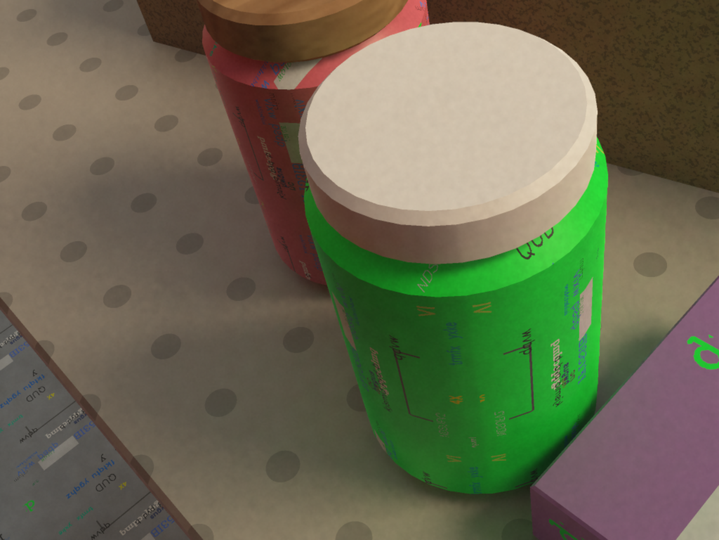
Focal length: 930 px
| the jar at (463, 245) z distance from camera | 0.176 m. |
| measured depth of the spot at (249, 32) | 0.232 m. |
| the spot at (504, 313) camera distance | 0.189 m. |
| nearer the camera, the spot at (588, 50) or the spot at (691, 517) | The spot at (691, 517). |
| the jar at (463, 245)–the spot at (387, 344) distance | 0.039 m. |
